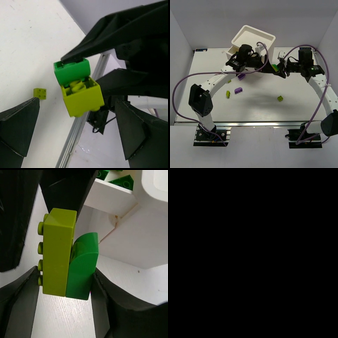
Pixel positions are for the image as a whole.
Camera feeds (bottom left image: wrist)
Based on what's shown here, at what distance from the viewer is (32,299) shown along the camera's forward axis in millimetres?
115

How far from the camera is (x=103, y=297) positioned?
0.284ft

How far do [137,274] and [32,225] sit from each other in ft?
0.993

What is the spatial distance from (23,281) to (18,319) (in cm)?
2.4

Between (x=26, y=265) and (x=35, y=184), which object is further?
(x=26, y=265)

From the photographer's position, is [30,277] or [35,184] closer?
[35,184]

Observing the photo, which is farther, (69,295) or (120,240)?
(120,240)

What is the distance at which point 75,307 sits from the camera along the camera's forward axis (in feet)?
1.292

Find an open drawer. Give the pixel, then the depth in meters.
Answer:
(111, 191), 0.233 meters

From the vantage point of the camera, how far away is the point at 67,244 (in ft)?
0.363

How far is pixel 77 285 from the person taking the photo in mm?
132

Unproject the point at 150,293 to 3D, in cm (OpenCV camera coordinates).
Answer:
(17.4, 10.3, 45.5)

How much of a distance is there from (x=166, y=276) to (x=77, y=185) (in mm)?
418

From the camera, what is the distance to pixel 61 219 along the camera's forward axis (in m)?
0.110

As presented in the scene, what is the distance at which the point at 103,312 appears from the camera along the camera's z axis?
0.289 feet

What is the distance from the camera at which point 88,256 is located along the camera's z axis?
0.116m

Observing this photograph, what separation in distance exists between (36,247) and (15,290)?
32.6 cm

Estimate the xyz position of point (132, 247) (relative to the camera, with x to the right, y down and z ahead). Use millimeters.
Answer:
(98, -14, 350)

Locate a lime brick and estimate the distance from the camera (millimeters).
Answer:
[58,251], 113 millimeters

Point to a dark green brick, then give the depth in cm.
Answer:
(83, 264), 12.1 cm

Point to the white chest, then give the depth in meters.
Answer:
(167,210), 0.220 meters
